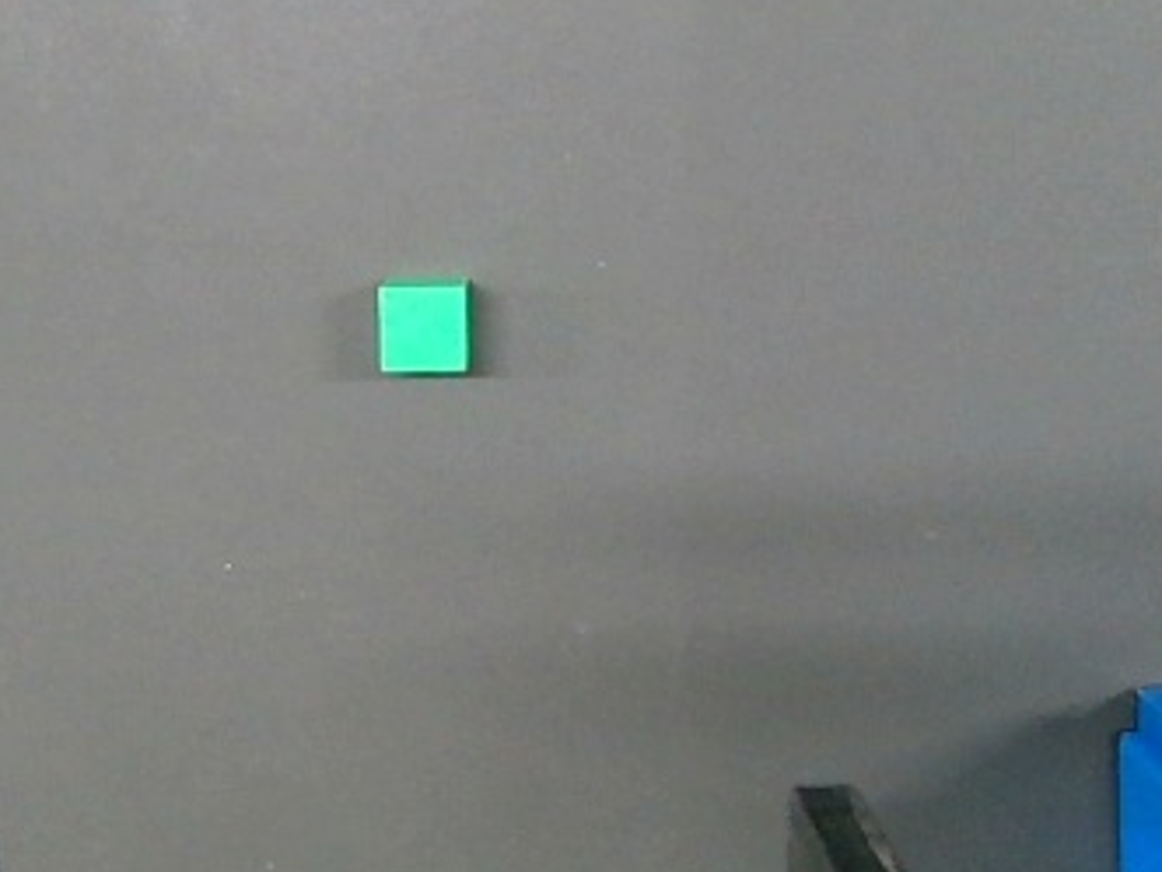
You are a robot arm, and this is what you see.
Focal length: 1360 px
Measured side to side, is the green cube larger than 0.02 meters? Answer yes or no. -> yes
